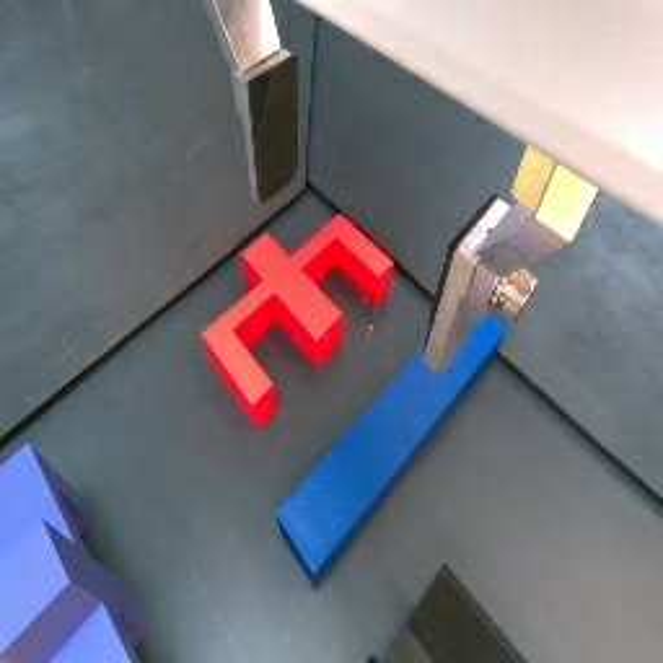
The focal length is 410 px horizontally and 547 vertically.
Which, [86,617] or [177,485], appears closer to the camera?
[86,617]

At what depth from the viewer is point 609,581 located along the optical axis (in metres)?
0.267

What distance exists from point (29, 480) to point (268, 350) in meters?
0.179

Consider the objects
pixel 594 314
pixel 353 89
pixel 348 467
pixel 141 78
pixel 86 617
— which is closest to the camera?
pixel 86 617

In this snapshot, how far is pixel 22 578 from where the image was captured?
0.576 ft

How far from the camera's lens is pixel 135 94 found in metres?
0.344

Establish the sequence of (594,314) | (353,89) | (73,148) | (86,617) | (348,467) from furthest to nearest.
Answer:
(353,89), (73,148), (594,314), (348,467), (86,617)

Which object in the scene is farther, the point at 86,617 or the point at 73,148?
the point at 73,148

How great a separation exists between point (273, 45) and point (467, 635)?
242mm

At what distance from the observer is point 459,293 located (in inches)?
4.76

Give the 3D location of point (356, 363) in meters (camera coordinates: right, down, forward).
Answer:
(0.027, 0.019, 0.345)

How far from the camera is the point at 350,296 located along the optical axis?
379 millimetres

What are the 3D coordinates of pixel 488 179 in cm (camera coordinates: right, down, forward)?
(12.6, -8.9, 30.9)

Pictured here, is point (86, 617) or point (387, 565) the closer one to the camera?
point (86, 617)

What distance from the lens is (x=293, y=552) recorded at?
26.4 cm

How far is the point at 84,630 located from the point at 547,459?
1.015ft

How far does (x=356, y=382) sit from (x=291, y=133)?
8.42 inches

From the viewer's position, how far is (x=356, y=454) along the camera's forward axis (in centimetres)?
26.9

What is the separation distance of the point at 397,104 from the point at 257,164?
0.809 ft

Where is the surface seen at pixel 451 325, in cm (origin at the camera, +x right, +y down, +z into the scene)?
(4.1, -0.2, 12.9)

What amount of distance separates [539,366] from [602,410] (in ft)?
0.158

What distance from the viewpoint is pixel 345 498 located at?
255 mm

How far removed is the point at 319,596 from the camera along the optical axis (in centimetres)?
26.4
